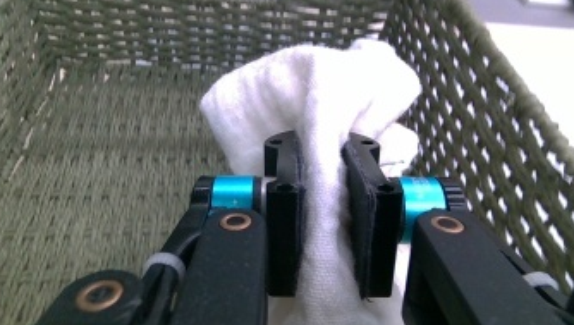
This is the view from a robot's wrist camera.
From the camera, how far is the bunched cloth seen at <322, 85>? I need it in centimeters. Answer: 11.6 centimeters
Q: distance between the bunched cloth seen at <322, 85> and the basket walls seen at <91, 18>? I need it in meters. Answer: 0.215 meters
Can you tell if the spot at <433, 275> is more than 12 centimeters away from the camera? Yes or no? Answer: no
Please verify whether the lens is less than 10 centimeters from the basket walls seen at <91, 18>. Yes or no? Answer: no
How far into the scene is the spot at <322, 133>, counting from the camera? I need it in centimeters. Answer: 10.7 centimeters
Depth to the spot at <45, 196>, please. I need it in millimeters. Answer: 218 millimeters
